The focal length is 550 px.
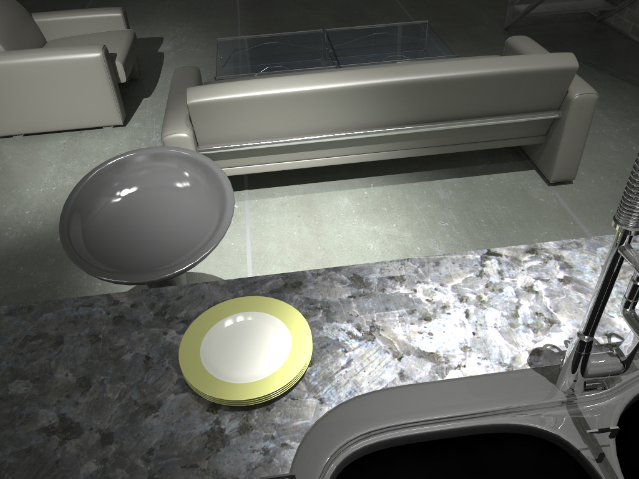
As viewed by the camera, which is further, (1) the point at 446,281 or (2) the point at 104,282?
(2) the point at 104,282

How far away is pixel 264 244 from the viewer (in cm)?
270

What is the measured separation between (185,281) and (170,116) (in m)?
1.27

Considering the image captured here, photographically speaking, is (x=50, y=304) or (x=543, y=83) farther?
(x=543, y=83)

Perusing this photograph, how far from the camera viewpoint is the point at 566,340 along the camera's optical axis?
919 mm

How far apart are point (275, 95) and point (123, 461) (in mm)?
1914

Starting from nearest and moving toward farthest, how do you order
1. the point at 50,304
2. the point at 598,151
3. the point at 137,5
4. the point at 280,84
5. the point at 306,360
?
the point at 306,360, the point at 50,304, the point at 280,84, the point at 598,151, the point at 137,5

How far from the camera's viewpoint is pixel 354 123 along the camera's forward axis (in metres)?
2.65

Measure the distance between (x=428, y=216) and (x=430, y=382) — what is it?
2019 mm

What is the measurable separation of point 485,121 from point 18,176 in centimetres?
268

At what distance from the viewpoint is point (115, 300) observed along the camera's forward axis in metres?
1.04

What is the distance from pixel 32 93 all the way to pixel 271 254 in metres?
2.03

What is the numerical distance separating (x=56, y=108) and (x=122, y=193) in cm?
238

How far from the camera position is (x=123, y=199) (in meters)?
1.57

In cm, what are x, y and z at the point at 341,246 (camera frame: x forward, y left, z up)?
(266, -11, -3)

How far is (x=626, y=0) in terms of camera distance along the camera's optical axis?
14.7ft

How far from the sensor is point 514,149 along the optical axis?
10.8 feet

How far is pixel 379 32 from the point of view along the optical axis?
4.20 metres

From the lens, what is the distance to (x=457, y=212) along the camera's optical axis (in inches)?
111

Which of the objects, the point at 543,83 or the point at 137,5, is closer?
the point at 543,83

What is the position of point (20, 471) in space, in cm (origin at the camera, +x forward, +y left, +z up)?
(78, 42, -33)

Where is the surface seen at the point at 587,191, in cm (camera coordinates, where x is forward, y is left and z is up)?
(293, -142, 26)

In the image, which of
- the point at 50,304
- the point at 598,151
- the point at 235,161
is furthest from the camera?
the point at 598,151
